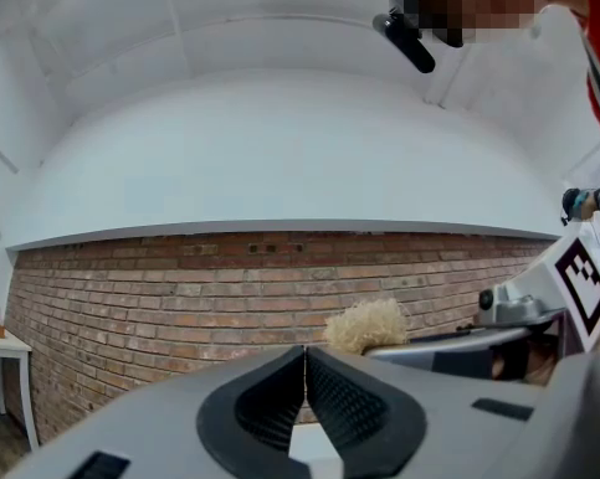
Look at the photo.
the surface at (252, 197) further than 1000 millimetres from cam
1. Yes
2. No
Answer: 2.
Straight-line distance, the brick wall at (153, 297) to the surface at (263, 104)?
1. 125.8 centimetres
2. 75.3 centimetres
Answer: 1.
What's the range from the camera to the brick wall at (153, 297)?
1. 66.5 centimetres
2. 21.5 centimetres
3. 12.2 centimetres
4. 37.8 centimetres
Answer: 1.
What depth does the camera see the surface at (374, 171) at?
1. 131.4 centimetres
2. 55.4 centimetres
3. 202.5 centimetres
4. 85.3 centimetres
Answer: 4.
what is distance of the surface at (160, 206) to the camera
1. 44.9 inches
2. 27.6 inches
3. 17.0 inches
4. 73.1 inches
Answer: 2.
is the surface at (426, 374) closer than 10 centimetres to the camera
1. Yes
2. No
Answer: 1.
